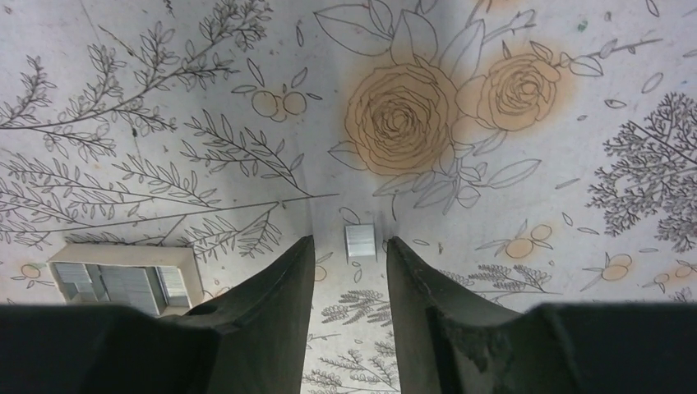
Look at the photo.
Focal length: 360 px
In three-dimensional space, how far apart are the point at x=272, y=318 and the point at x=133, y=228? Measure in centimeters.
10.7 cm
Is the camera closer to the point at x=272, y=318 than to the point at x=622, y=310? (Y/N)
N
Say the depth of the point at x=99, y=220. Measure in centimeters.
14.9 cm
